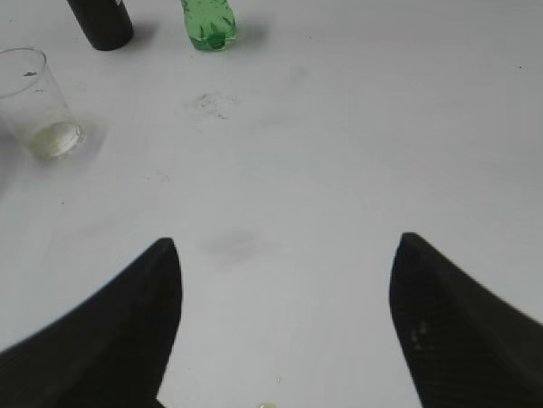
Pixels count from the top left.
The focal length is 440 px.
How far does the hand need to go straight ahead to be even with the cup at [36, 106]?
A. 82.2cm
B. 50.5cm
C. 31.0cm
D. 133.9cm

C. 31.0cm

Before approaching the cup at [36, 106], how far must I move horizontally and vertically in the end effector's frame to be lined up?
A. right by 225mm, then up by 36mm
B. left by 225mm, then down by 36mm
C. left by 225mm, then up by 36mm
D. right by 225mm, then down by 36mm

B. left by 225mm, then down by 36mm

